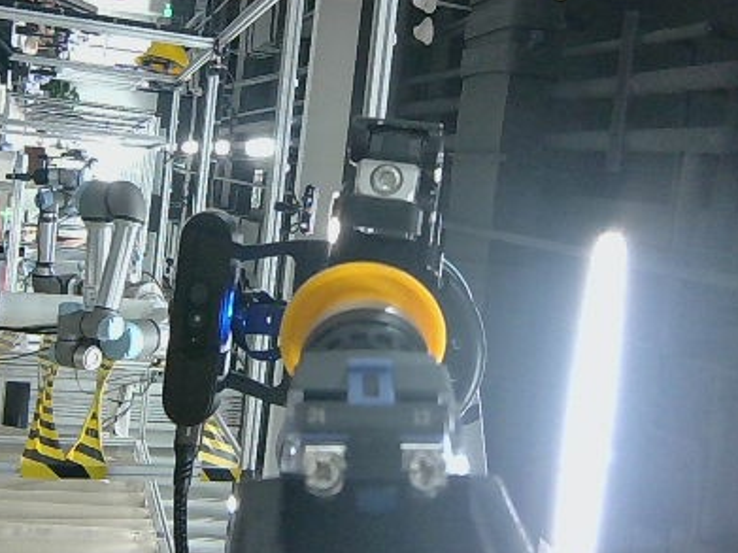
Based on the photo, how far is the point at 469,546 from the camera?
0.13 meters

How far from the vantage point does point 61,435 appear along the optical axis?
84.43 inches

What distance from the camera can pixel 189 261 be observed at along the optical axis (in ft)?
1.15

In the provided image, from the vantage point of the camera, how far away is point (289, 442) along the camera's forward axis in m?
0.15

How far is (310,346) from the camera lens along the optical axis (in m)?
0.19

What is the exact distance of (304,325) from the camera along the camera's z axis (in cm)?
20.2

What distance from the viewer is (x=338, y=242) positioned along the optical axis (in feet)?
0.87
